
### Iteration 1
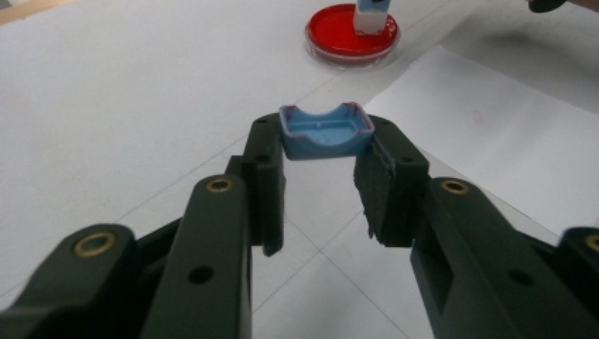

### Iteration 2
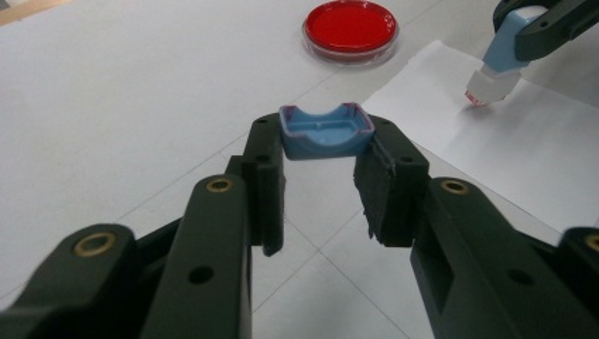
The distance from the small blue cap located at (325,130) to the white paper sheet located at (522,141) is 15.7 centimeters.
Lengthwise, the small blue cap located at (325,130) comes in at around 3.1 centimeters.
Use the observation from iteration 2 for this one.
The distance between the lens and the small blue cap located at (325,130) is 11.0 centimeters.
